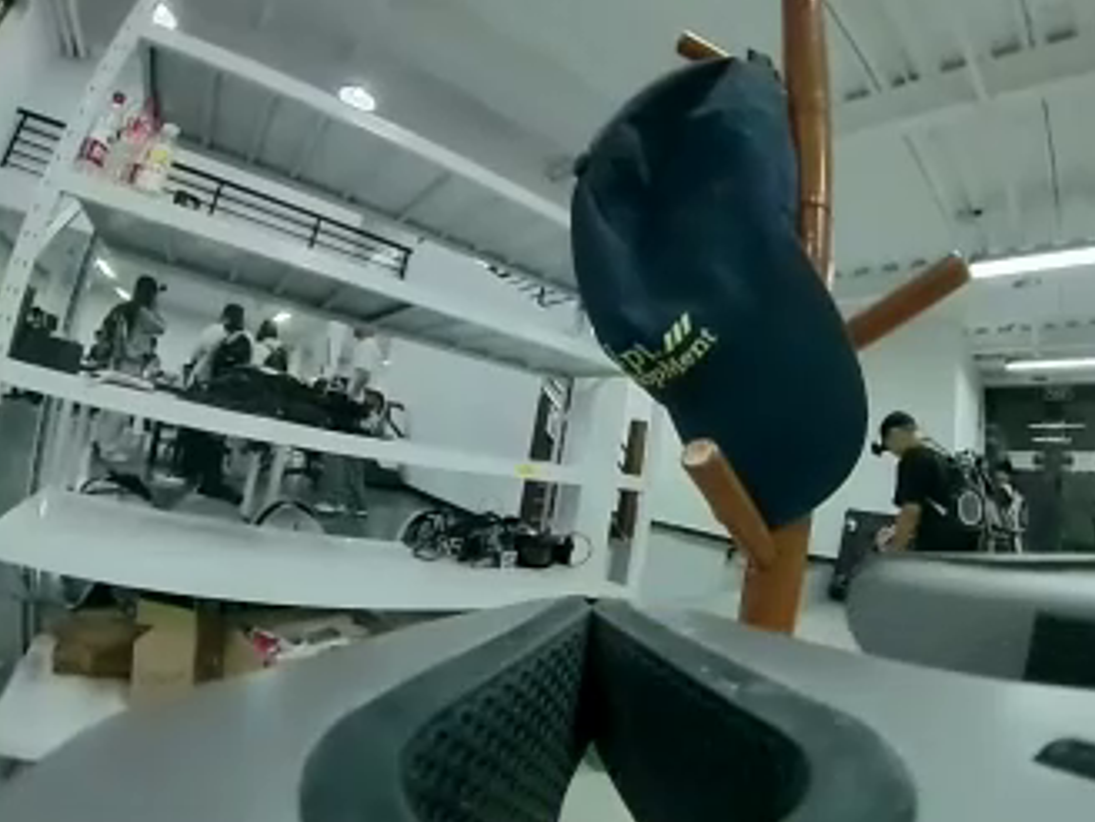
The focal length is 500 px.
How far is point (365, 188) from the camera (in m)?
1.581
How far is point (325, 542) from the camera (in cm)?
149.8
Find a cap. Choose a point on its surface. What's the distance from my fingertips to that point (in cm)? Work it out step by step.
Where the fingertips would meet: at (614, 589), depth ≈ 11.0 cm
Cap: at (706, 302), depth ≈ 22.6 cm
Forward = object depth − fingertip depth = 22.6 − 11.0 = 11.6 cm
Right of the fingertips ≈ 5.0 cm
Down from the fingertips ≈ -7.9 cm
Straight-line distance = √(forward² + right² + down²) = √(11.6² + 5.0² + (-7.9)²) = 14.9 cm
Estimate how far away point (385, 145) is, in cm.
130.3
